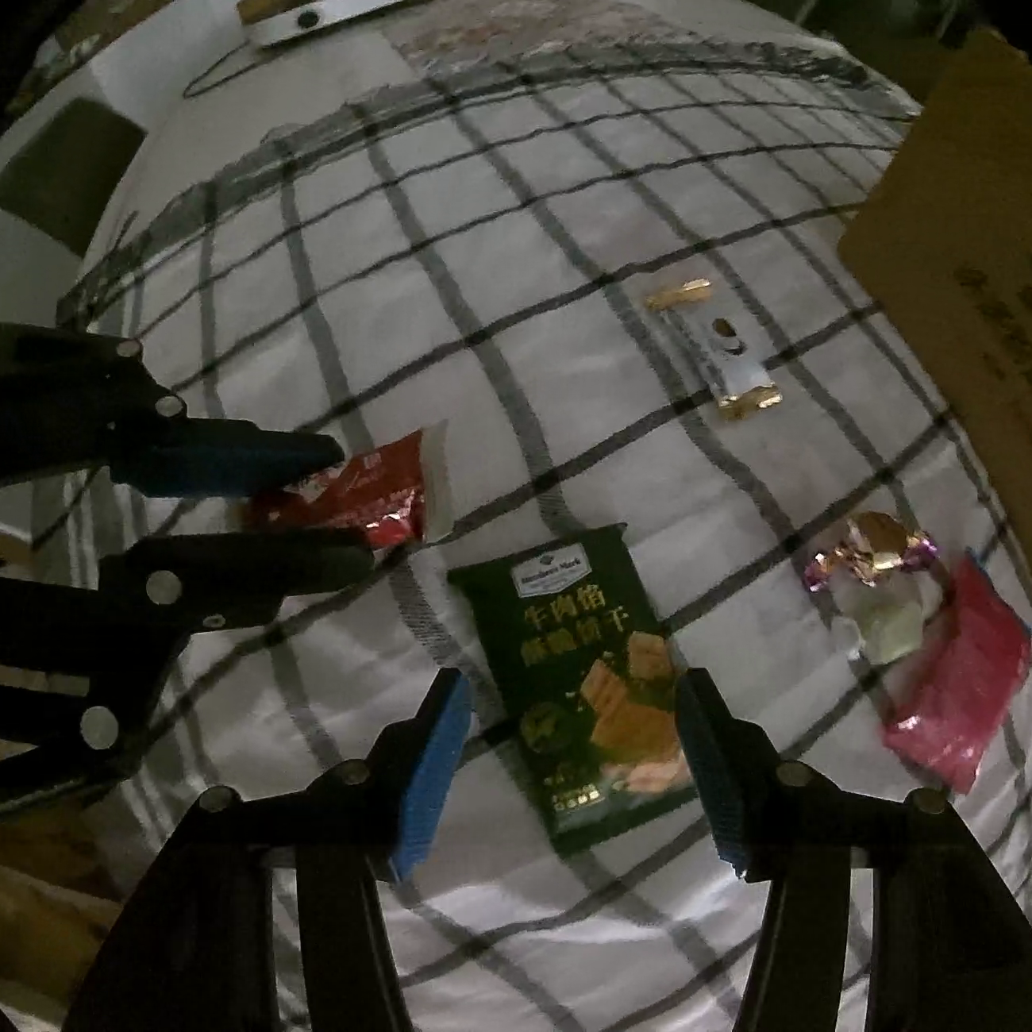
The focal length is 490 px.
Once the picture is given a quarter turn to the left, is the green packet seen at (566, 604) positioned higher or lower than the red packet seen at (375, 493)? Answer: Higher.
In a horizontally flipped copy of this photo, which side of the red packet seen at (375, 493) would the green packet seen at (566, 604) be on: right or left? Answer: Left.
